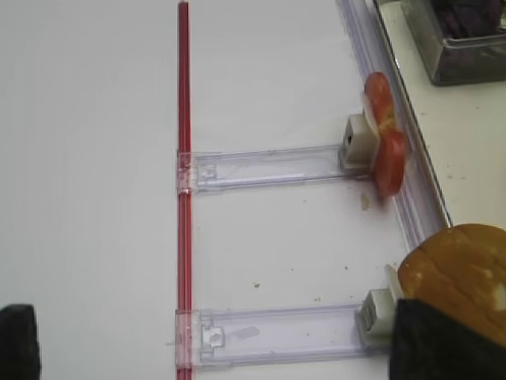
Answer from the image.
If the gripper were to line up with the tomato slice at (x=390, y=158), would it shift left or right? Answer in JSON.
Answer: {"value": "right"}
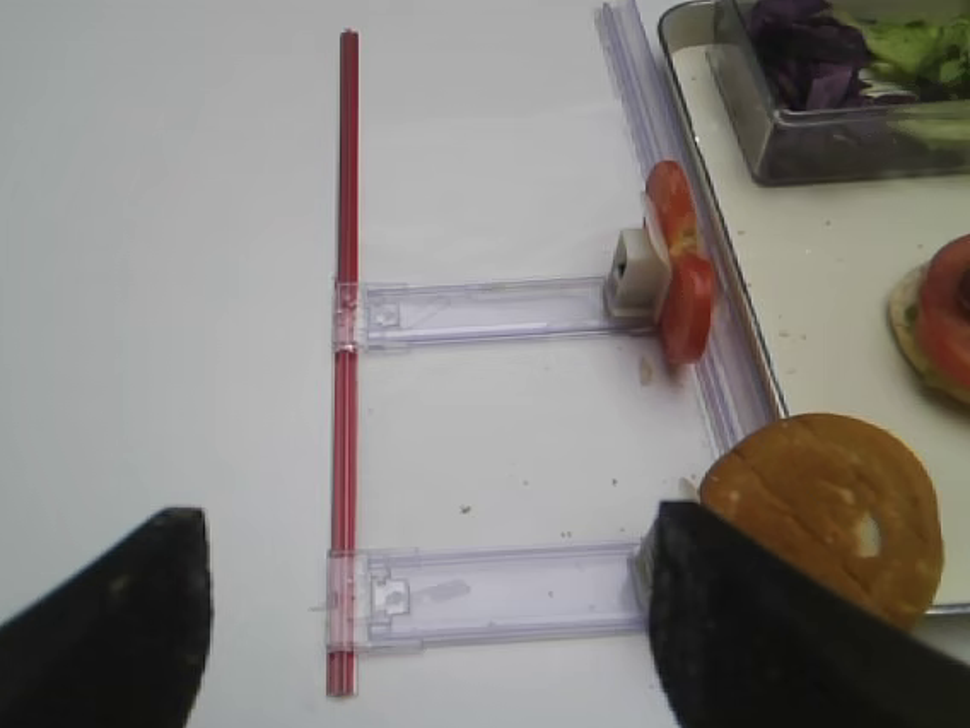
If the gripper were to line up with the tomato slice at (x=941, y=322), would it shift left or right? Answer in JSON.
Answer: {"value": "right"}
